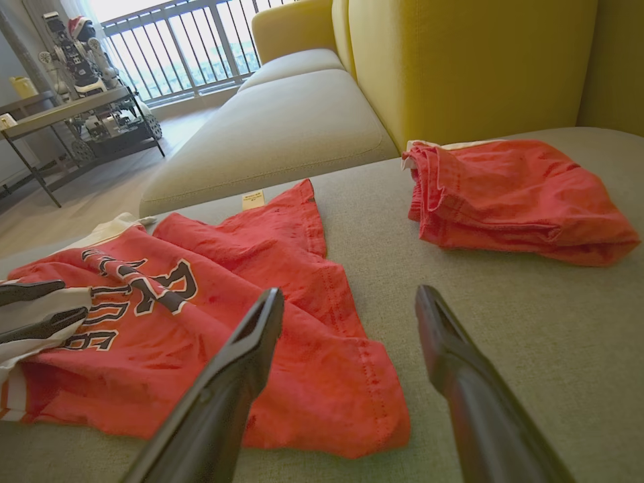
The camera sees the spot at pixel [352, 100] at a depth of 92.3 cm.
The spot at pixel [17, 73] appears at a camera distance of 277.1 cm.
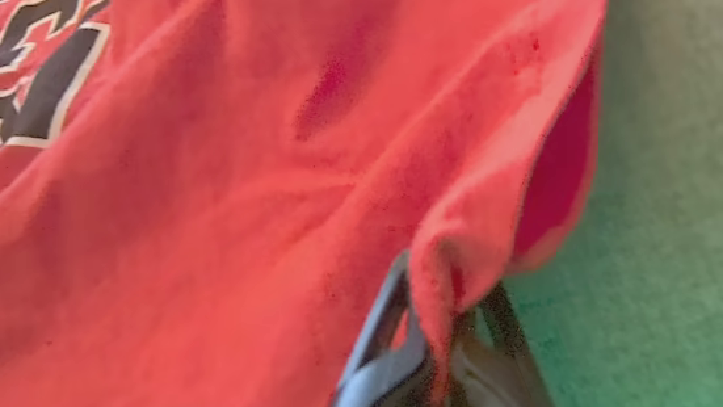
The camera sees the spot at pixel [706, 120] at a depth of 10.3 cm.
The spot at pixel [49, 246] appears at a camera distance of 16.0 cm.
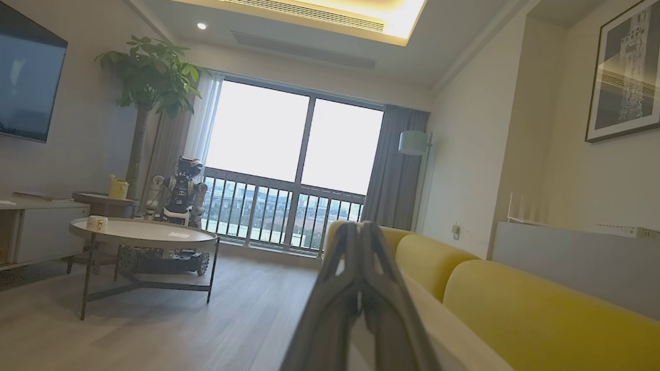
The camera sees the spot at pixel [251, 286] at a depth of 278.4 cm.
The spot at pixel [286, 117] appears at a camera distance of 388.1 cm.
